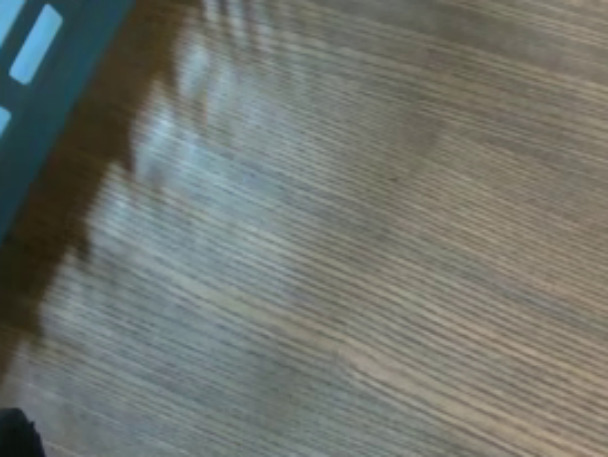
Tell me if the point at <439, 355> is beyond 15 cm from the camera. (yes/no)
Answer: yes
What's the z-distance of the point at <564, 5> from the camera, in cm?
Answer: 26.8 cm
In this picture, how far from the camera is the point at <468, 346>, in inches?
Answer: 9.9 in
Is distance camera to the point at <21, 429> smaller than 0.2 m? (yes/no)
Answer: yes
